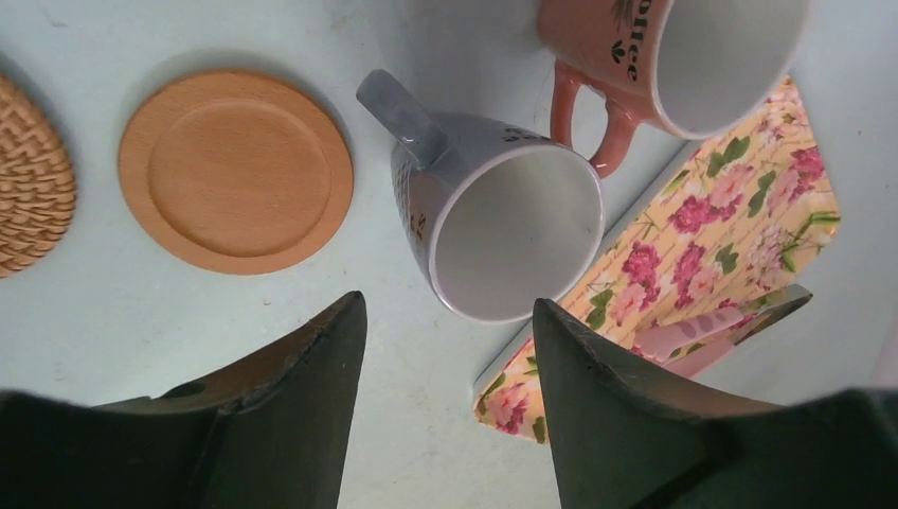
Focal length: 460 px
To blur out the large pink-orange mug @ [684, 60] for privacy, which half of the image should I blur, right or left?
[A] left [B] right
[B] right
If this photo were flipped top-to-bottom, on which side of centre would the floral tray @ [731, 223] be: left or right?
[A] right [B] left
[A] right
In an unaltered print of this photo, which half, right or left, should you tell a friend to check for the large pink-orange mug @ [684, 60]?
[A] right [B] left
[A] right
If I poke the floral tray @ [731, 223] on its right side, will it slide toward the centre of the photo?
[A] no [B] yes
[B] yes
